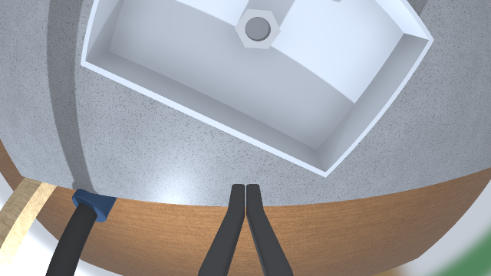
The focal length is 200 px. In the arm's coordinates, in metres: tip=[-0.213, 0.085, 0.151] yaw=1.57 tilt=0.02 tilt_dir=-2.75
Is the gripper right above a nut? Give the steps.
Nut: at (261, 43)
Where the gripper would land: (246, 128)
Offset right in the image ≈ 0.011 m
Offset up in the image ≈ 0.093 m
Image right, in the arm's axes = (cos(yaw), sin(yaw)) = (cos(1.57), sin(1.57)) = (0.001, 1.000)
Image up, in the arm's axes = (-sin(yaw), cos(yaw)) = (-1.000, 0.001)
Move = offset right × image right + offset up × image up = 0.011 × (0.001, 1.000) + 0.093 × (-1.000, 0.001) = (-0.093, 0.011) m
Goal = tip + move = (-0.213, 0.085) + (-0.093, 0.011) = (-0.306, 0.096) m
Distance to move = √((-0.093)² + 0.011²) = 0.094 m
Lined up (within 0.02 m)? 0.094 ≥ 0.02, so no
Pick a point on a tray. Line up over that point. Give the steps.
Tray: at (272, 88)
Where the gripper would land: (246, 128)
Offset right in the image ≈ 0.025 m
Offset up in the image ≈ 0.047 m
Image right, in the arm's axes = (cos(yaw), sin(yaw)) = (cos(1.57), sin(1.57)) = (0.001, 1.000)
Image up, in the arm's axes = (-sin(yaw), cos(yaw)) = (-1.000, 0.001)
Move = offset right × image right + offset up × image up = 0.025 × (0.001, 1.000) + 0.047 × (-1.000, 0.001) = (-0.047, 0.025) m
Goal = tip + move = (-0.213, 0.085) + (-0.047, 0.025) = (-0.260, 0.110) m
Distance to move = √((-0.047)² + 0.025²) = 0.053 m
Lined up before moving (within 0.02 m)? 0.053 ≥ 0.02, so no
